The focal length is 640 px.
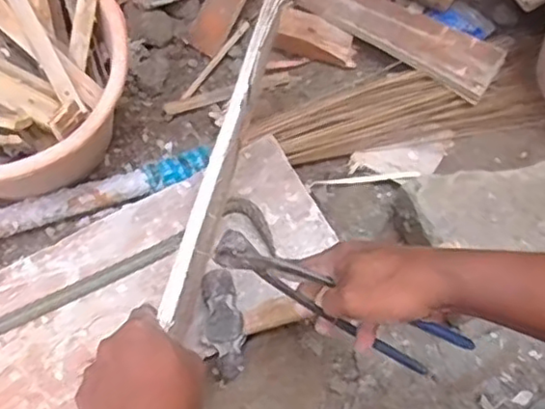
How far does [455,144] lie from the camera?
0.85 m

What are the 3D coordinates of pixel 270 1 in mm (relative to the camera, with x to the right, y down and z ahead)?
(-2, -184, 576)

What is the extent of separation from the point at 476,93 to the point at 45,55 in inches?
21.30

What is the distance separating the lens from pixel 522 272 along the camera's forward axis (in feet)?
1.33

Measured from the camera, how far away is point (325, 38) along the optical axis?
90.3 centimetres

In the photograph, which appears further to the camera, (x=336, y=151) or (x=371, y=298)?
(x=336, y=151)

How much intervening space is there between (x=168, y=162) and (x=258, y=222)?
0.483ft

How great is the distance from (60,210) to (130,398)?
0.43 meters

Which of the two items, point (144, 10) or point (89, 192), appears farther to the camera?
point (144, 10)

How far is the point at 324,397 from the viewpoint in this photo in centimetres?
71.9

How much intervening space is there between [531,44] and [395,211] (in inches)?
15.48

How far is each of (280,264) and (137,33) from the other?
0.54m

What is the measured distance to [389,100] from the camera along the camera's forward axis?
0.87m

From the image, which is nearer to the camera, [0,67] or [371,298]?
[371,298]

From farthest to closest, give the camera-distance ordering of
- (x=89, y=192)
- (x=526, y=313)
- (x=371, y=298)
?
(x=89, y=192) → (x=371, y=298) → (x=526, y=313)

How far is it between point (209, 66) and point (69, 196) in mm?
282

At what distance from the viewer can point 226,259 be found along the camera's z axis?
1.706ft

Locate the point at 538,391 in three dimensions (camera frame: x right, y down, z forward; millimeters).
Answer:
(322, 226, 757)

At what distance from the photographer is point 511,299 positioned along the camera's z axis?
0.41m

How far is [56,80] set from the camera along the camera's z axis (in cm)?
65.7

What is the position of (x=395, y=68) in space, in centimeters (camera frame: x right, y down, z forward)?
(17.8, -19.6, 91.2)

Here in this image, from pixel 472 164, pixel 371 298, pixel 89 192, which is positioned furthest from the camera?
pixel 472 164

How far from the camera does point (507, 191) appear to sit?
2.354ft
